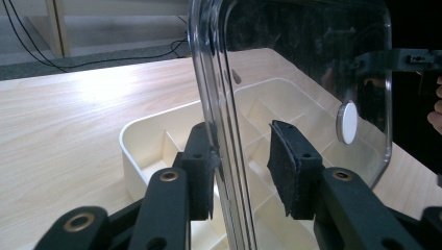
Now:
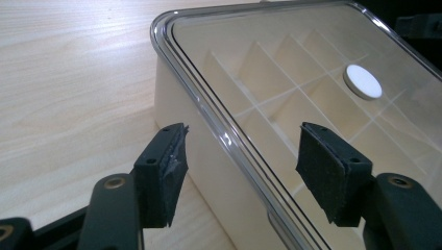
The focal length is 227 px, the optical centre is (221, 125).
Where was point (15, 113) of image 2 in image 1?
[17, 192]
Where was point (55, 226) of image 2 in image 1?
on the gripper
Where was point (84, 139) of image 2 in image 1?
[69, 207]
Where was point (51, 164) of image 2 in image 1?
[42, 230]
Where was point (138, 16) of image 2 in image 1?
[116, 100]
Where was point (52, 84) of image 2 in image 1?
[47, 166]
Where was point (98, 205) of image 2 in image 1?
on the gripper
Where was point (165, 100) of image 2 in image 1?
[129, 174]
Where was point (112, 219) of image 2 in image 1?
on the gripper
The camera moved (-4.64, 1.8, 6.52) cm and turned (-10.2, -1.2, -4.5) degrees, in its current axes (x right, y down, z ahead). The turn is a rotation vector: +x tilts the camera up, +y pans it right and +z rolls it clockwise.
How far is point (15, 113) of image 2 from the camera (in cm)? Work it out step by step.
Same point in image 1: (17, 192)
Lens distortion: small
Corrected for the turn = (17, 192) rotated by (10.2, 1.2, 4.5) degrees = (28, 134)
Parallax in y = 134 - 113 = 21 px
Pixels from centre = 134 - 125 = 9 px
Depth = (focal length * move down - pixels from centre * move ahead) / parallax = (227 * 1.8 - 9 * 6.52) / 21 = (408.6 - 58.68) / 21 = 349.92 / 21 = 16.7 cm
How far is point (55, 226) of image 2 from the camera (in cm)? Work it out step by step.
Same point in image 1: it moves with the camera, so can't triangulate
Depth by eye ~ 5.9 cm
